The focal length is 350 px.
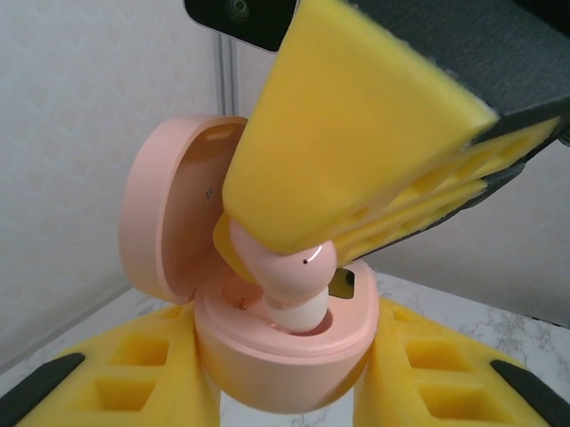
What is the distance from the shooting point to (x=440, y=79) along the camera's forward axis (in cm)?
4.6

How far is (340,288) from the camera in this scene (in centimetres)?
8.1

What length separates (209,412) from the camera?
0.080 m

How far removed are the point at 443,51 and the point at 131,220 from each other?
57 millimetres

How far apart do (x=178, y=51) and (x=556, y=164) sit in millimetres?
651

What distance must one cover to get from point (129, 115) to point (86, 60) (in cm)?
10.2

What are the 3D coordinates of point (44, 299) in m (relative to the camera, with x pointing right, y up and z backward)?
(-0.356, -0.129, -0.513)

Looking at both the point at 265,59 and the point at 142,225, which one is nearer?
the point at 142,225

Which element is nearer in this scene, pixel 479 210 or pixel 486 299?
pixel 479 210

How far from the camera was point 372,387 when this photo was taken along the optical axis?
6.9 centimetres

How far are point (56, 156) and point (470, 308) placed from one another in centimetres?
68.4

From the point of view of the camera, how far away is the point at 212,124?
0.232 ft

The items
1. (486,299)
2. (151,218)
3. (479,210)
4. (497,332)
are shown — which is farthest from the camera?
(486,299)

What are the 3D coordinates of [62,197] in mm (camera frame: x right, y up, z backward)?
(-320, 22, -499)

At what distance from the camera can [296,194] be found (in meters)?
0.053

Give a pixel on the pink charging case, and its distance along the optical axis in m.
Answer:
(268,351), 0.066 m

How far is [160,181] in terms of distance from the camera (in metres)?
0.061

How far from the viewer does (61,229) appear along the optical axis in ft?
1.673
